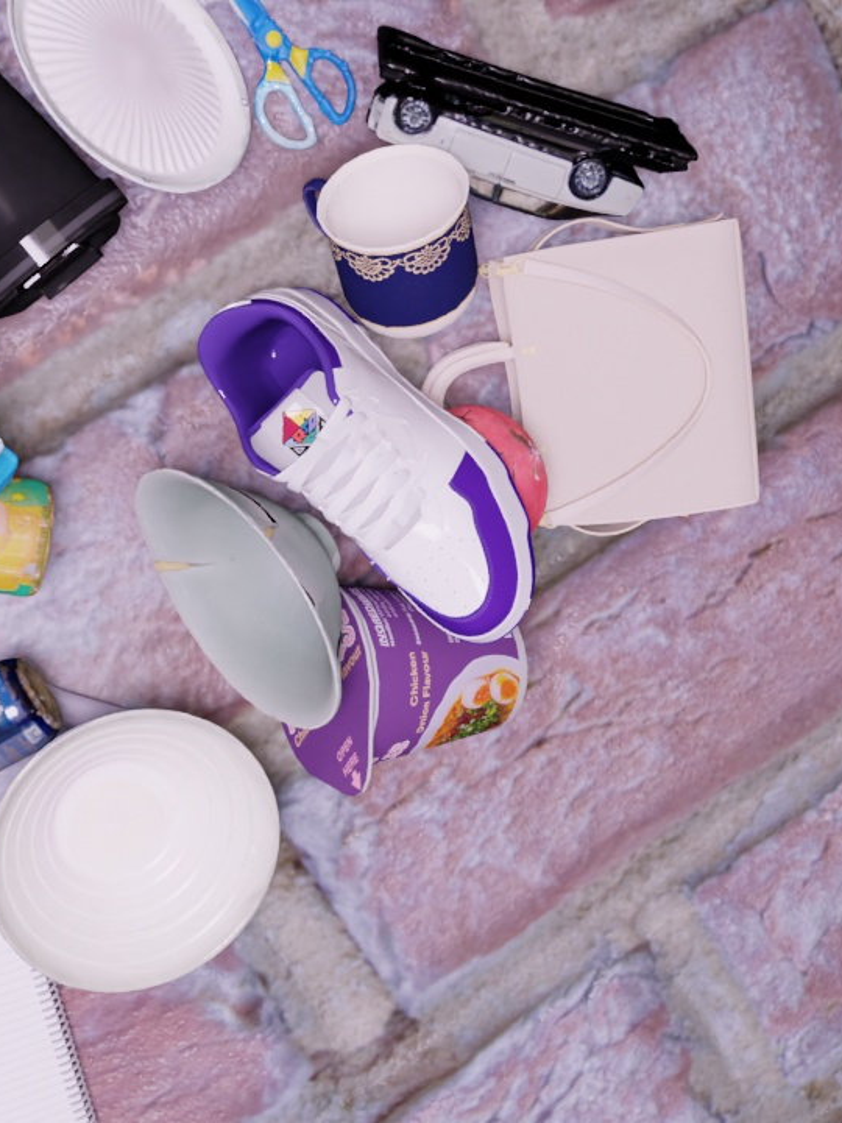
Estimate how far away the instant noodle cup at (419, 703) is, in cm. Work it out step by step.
Edge pixels: (426, 617), (345, 795)
True size ≈ 11.9 cm
Size in the image = √((426 − 345)² + (795 − 617)²) = 196 px
Focal length ≈ 1430 px
Depth = focal length × true size / size in the image = 1430 × 11.9 / 196 = 86.8 cm
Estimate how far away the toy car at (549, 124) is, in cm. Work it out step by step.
Edge pixels: (377, 48), (698, 155)
True size ≈ 20.0 cm
Size in the image = √((698 − 377)² + (155 − 48)²) = 338 px
Depth = focal length × true size / size in the image = 1430 × 20.0 / 338 = 84.6 cm
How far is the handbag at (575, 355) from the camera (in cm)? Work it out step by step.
Edge pixels: (422, 383), (753, 383)
True size ≈ 20.6 cm
Size in the image = 753 − 422 = 331 px
Depth = focal length × true size / size in the image = 1430 × 20.6 / 331 = 89.0 cm
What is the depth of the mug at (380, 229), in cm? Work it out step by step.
Edge pixels: (392, 145), (394, 338)
True size ≈ 11.3 cm
Size in the image = √((394 − 392)² + (338 − 145)²) = 193 px
Depth = focal length × true size / size in the image = 1430 × 11.3 / 193 = 83.7 cm
